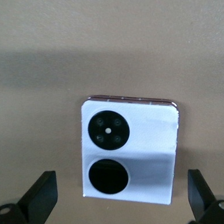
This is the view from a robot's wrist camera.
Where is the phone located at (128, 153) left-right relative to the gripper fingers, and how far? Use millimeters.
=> right 4
